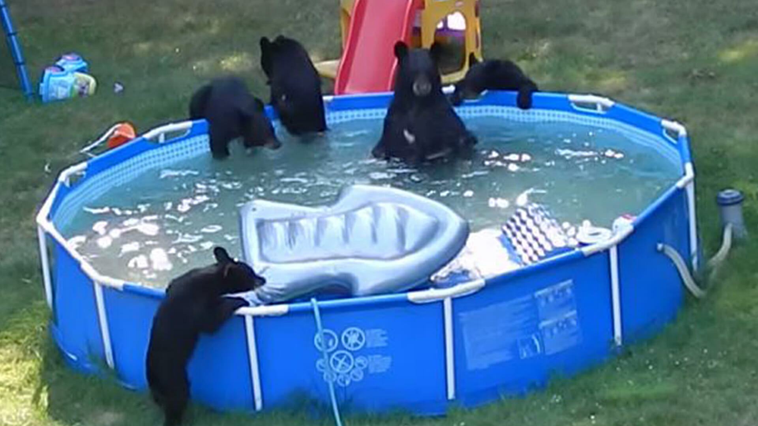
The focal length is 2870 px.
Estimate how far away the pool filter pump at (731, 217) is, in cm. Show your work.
Endpoints: (730, 188), (734, 238)
Real span ≈ 25.3 cm
Span in pixels = √((734 − 730)² + (238 − 188)²) = 50 px
Distance from the camera = focal length × real span ÷ span in pixels = 2870 × 25.3 ÷ 50 = 1452.2 cm
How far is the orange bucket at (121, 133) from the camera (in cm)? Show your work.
Endpoints: (106, 143), (135, 129)
Real span ≈ 21.0 cm
Span in pixels = √((135 − 106)² + (143 − 129)²) = 32 px
Distance from the camera = focal length × real span ÷ span in pixels = 2870 × 21.0 ÷ 32 = 1883.4 cm
